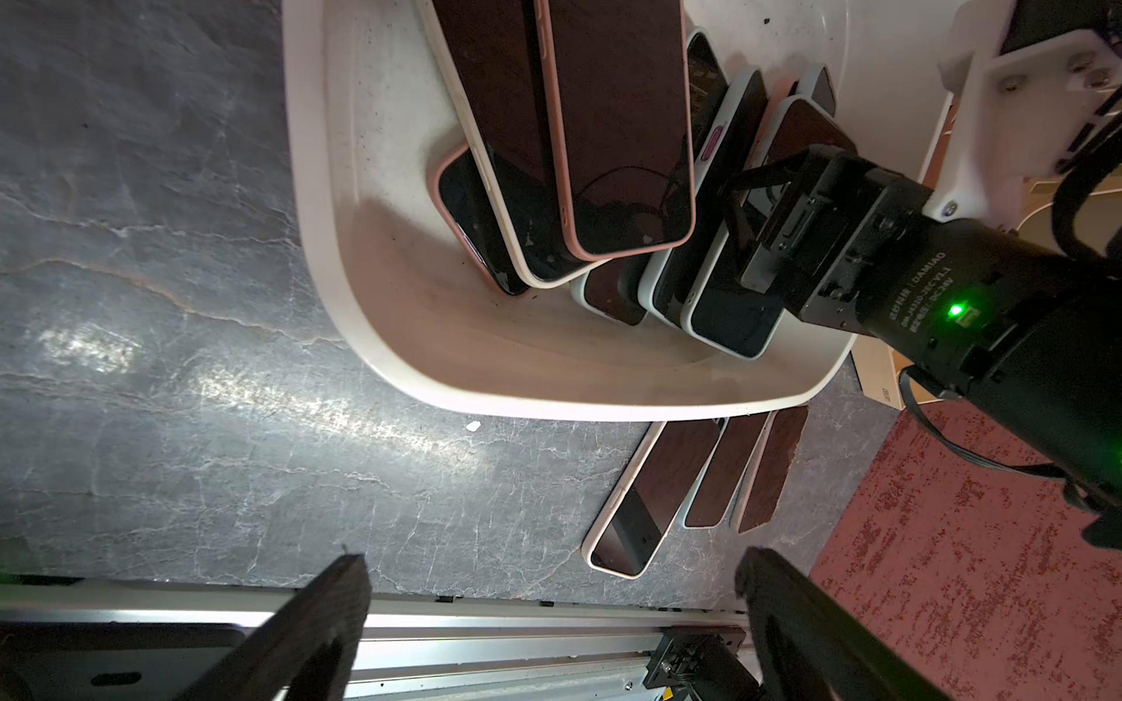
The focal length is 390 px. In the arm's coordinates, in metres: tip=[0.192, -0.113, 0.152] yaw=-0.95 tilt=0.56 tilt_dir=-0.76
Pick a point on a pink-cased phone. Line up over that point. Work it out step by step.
Pink-cased phone: at (619, 120)
Going straight down, the gripper lands at: (418, 362)
Error right in the image ≈ 0.093 m
Error up in the image ≈ 0.107 m
Image right, in the arm's axes = (cos(yaw), sin(yaw)) = (cos(-0.95), sin(-0.95)) = (0.582, -0.813)
Image up, in the arm's axes = (-sin(yaw), cos(yaw)) = (0.813, 0.582)
Move = error right · image right + error up · image up = 0.093 · (0.582, -0.813) + 0.107 · (0.813, 0.582) = (0.141, -0.013) m
Target = tip + move = (0.192, -0.113) + (0.141, -0.013) = (0.333, -0.126) m
Length of the move = √(0.141² + (-0.013)²) = 0.142 m
Lined up already (within 0.02 m)? 0.142 ≥ 0.02, so no
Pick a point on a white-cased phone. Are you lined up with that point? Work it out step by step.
White-cased phone: at (730, 303)
Going straight down, the gripper lands at: (418, 362)
Error right in the image ≈ 0.184 m
Error up in the image ≈ 0.015 m
Image right, in the arm's axes = (cos(yaw), sin(yaw)) = (cos(-0.95), sin(-0.95)) = (0.582, -0.813)
Image up, in the arm's axes = (-sin(yaw), cos(yaw)) = (0.813, 0.582)
Move = error right · image right + error up · image up = 0.184 · (0.582, -0.813) + 0.015 · (0.813, 0.582) = (0.119, -0.141) m
Target = tip + move = (0.192, -0.113) + (0.119, -0.141) = (0.311, -0.254) m
Length of the move = √(0.119² + (-0.141)²) = 0.185 m
Lined up (within 0.02 m)? 0.185 ≥ 0.02, so no
